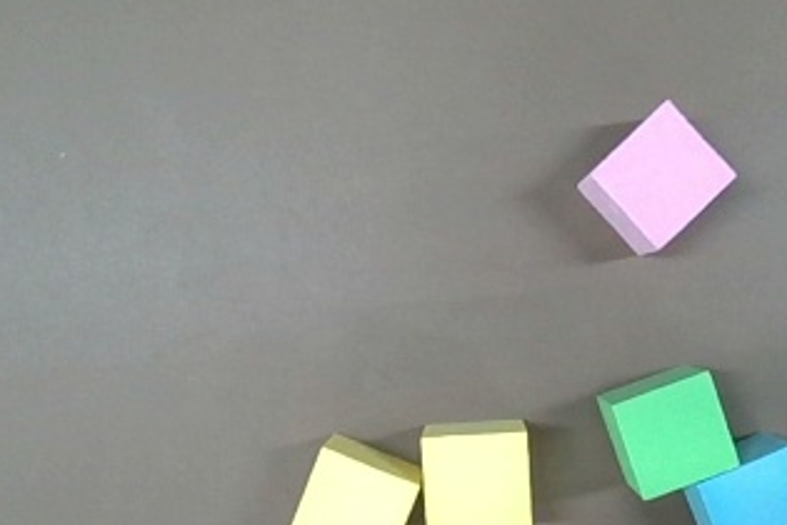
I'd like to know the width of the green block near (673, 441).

7 centimetres wide.

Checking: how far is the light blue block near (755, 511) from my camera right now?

Somewhere near 57 centimetres.

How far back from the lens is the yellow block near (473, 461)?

It's about 57 centimetres away.

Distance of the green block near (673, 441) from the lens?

Roughly 57 centimetres from the viewpoint.

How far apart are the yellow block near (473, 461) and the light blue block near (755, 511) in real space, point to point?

Around 17 centimetres, point to point.

